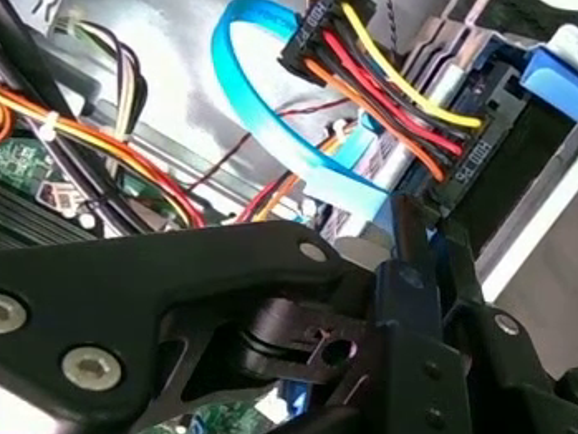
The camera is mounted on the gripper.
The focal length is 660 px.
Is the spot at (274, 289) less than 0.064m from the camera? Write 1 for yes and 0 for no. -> 0
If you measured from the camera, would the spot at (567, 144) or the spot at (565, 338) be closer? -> The spot at (567, 144), I think.
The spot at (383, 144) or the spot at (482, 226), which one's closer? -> That would be the spot at (482, 226).
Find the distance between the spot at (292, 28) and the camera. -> Maybe 0.193m.
